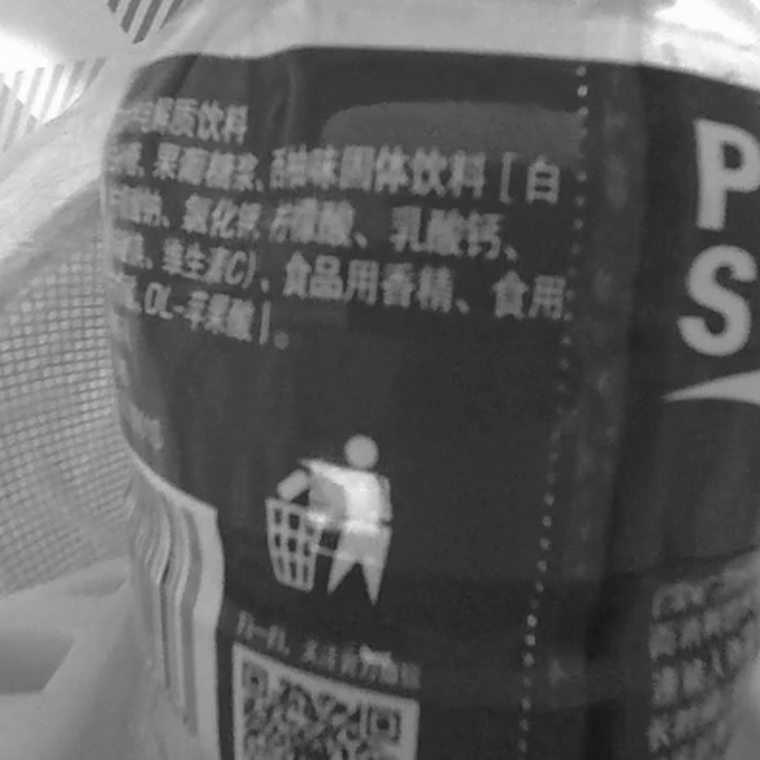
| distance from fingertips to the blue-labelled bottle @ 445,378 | 5 centimetres |
